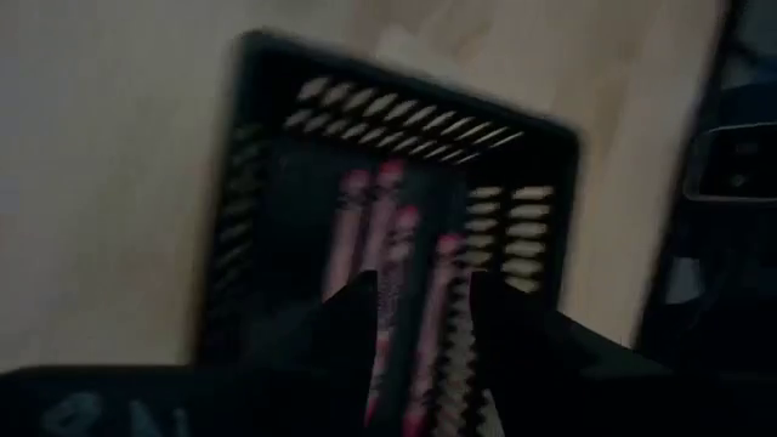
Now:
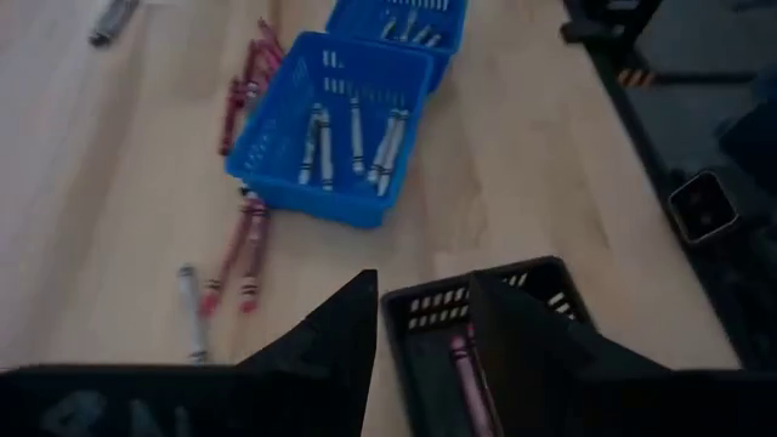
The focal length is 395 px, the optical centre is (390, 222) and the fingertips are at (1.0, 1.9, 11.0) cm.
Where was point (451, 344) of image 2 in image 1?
[343, 181]
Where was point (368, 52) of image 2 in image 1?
out of view
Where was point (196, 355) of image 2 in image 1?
out of view
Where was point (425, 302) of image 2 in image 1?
[336, 92]
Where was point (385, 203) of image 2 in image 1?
out of view
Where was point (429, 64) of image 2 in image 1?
out of view
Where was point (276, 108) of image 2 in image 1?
out of view
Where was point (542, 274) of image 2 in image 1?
[536, 145]
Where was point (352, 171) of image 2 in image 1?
out of view
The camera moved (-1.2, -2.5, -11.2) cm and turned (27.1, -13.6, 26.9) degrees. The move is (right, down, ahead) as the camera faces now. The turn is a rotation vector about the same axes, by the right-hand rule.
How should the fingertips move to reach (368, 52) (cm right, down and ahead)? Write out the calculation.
Match in image 1: out of view, so can't triangulate
Depth by eye ≈ 32.4 cm
Right of the camera = (x − centre x) × depth / focal length = (368 − 390) × 32.4 / 395 = -1.8 cm
Down from the camera = (y − centre y) × depth / focal length = (52 − 222) × 32.4 / 395 = -13.9 cm
From the fingertips = (right, down, depth) − fingertips = (-1.8, -13.9, 32.4) − (1.0, 1.9, 11.0) = (-2.8, -15.8, 21.4) cm
Between the fingers? no
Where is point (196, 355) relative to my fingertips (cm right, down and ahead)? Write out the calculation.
Match in image 1: out of view, so can't triangulate
Depth by eye ≈ 24.6 cm
Right of the camera ≈ -12.2 cm
Down from the camera ≈ 8.4 cm
From the fingertips = (right, down, depth) − fingertips = (-12.2, 8.4, 24.6) − (1.0, 1.9, 11.0) = (-13.2, 6.5, 13.6) cm
Between the fingers? no
